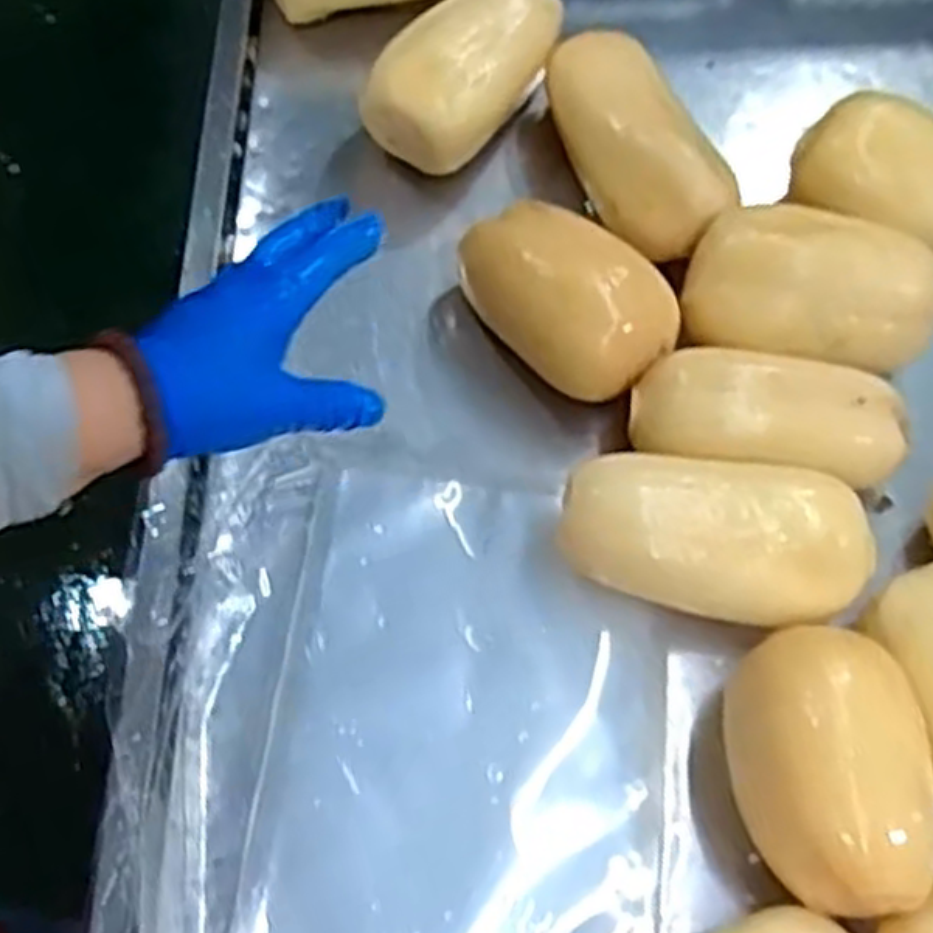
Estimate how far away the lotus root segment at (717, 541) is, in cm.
55.8
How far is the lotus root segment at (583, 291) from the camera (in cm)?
62.1
